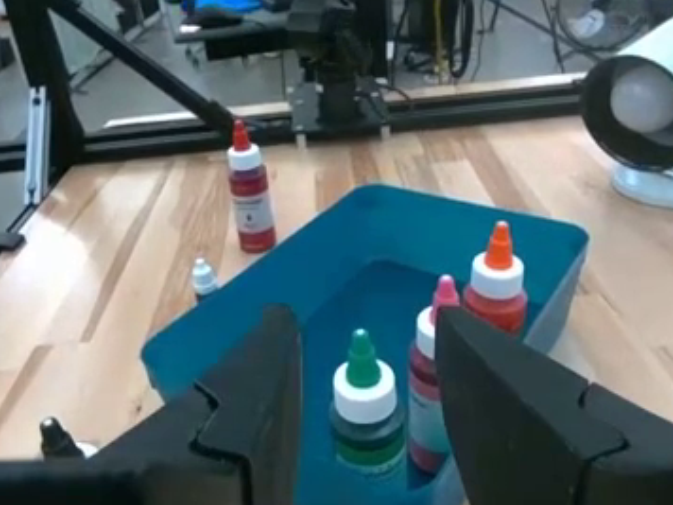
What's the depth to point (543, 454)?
0.068 m
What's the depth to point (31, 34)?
0.699 m
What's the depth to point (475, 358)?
0.086 m
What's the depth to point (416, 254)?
0.509 m
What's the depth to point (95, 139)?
0.824 m
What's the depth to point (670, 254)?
0.509 m
